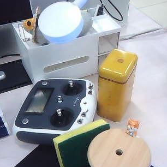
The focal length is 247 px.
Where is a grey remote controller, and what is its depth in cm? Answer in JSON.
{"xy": [57, 109], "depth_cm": 50.7}
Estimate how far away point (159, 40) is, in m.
0.80
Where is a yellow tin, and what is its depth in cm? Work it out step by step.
Pixel: (116, 90)
Opposite edges: (108, 119), (121, 49)
Span in pixels = √((121 − 108)² + (119 − 49)²) = 71 px
Real span ≈ 15.4 cm
Distance = focal length × real span ÷ span in pixels = 247 × 15.4 ÷ 71 = 53.6 cm
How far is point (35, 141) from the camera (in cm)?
49.0
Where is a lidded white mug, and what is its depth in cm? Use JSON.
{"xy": [119, 157], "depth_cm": 39.8}
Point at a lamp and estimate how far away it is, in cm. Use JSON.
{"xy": [67, 22], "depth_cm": 36.5}
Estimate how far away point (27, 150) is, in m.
0.50
